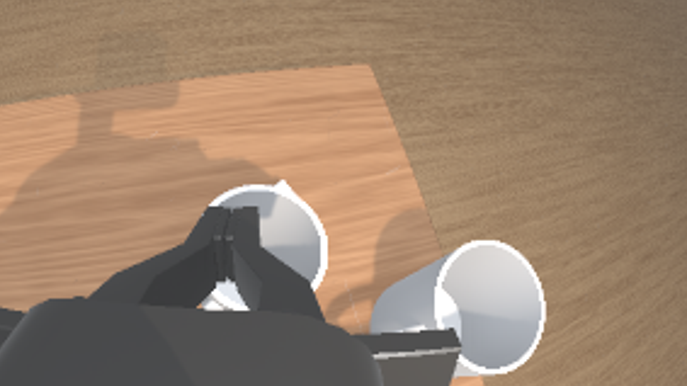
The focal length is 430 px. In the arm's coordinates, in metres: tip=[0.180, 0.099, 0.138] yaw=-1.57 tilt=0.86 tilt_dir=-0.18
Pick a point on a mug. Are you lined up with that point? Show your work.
Mug: pixel (472, 304)
Where the gripper would land if lowered straight down: (220, 309)
Gap right in the picture: about 0.179 m
Gap up in the picture: about 0.002 m
Picture right, in the arm's axes = (cos(yaw), sin(yaw)) = (cos(-1.57), sin(-1.57)) = (0.001, -1.000)
Picture up, in the arm's axes = (-sin(yaw), cos(yaw)) = (1.000, 0.001)
Move = gap right * picture right + gap up * picture up = 0.179 * (0.001, -1.000) + 0.002 * (1.000, 0.001) = (0.002, -0.179) m
Target = tip + move = (0.180, 0.099) + (0.002, -0.179) = (0.182, -0.080) m
Distance to move = sqrt(0.002^2 + (-0.179)^2) = 0.179 m
Lined up (within 0.02 m)? 0.179 >= 0.02, so no
